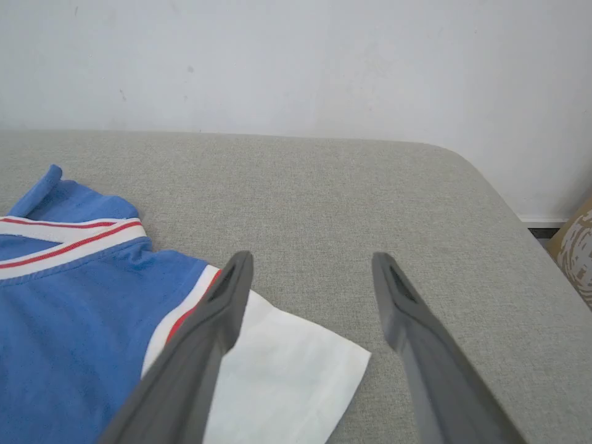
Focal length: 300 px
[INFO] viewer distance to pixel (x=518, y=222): 33 centimetres
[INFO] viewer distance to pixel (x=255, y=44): 49 centimetres
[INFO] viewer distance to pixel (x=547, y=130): 57 centimetres
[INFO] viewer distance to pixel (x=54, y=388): 16 centimetres
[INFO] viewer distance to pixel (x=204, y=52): 50 centimetres
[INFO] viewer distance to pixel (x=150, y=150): 38 centimetres
